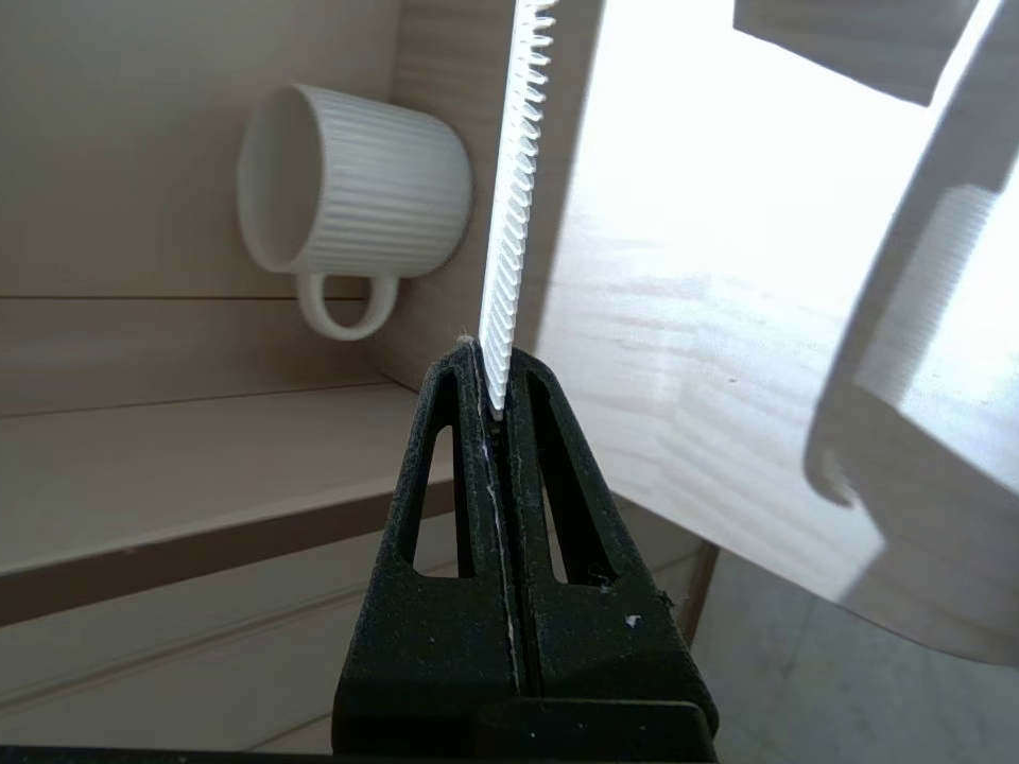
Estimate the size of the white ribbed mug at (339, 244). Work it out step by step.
Real size ≈ 12.3 cm
Opposite edges: (318, 334), (375, 100)
Apparent size = √((375 − 318)² + (334 − 100)²) = 241 px
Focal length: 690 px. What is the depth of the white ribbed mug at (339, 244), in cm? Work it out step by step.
Distance from the camera = focal length × real size / apparent size = 690 × 12.3 / 241 = 35.2 cm
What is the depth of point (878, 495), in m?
0.237
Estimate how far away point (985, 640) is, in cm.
22.6
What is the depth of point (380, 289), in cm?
40.1
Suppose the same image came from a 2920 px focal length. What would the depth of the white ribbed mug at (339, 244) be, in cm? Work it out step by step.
Distance from the camera = focal length × real size / apparent size = 2920 × 12.3 / 241 = 149.0 cm
